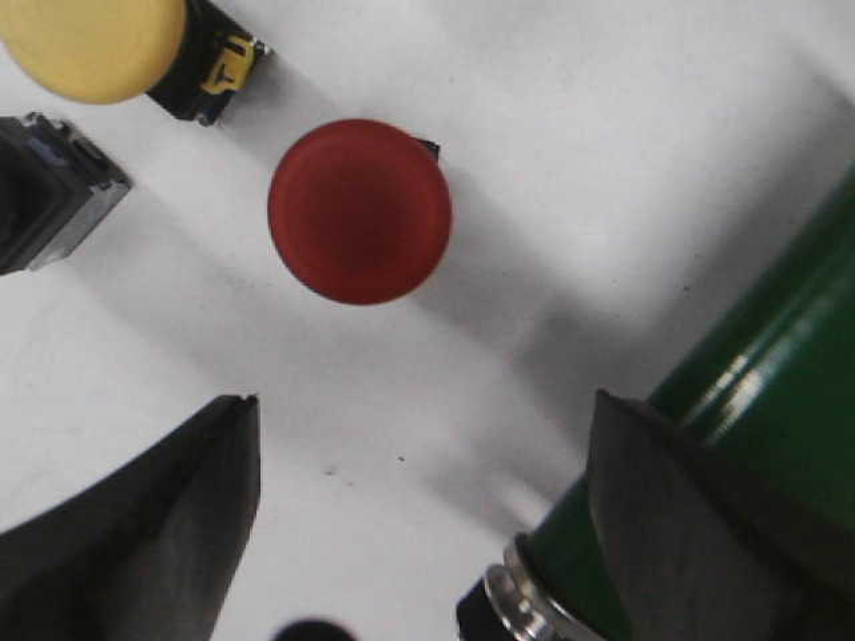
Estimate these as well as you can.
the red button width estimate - 38 millimeters
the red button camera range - 134 millimeters
